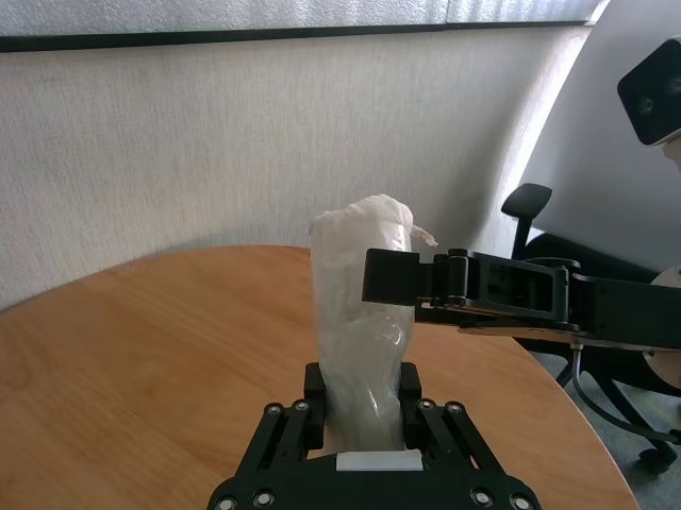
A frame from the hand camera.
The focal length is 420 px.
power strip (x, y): power strip not visible
pixel of the black office chair: 532,202
the spot at 128,373 depth estimate: 0.370 meters
